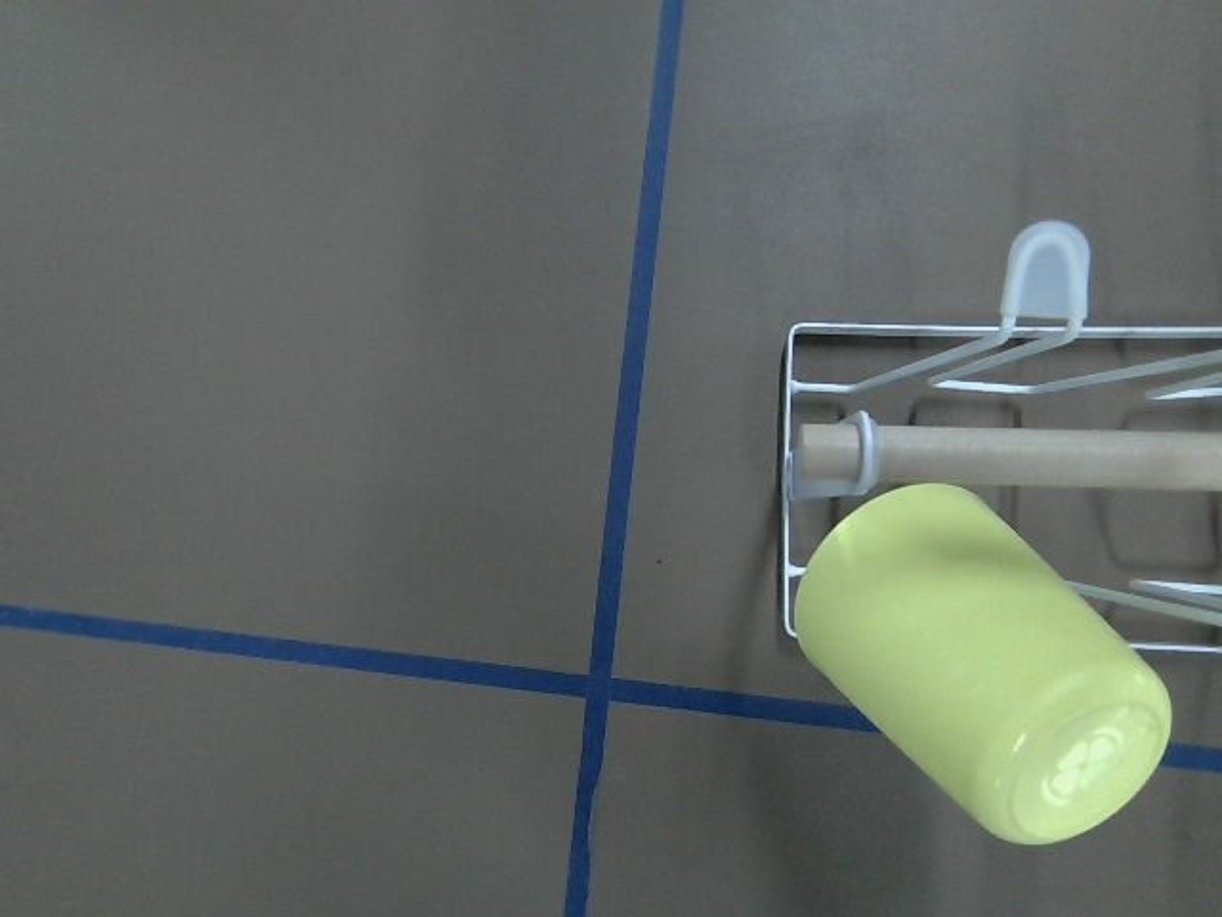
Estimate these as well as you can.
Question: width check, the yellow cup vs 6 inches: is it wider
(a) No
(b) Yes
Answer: a

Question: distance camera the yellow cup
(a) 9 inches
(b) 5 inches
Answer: a

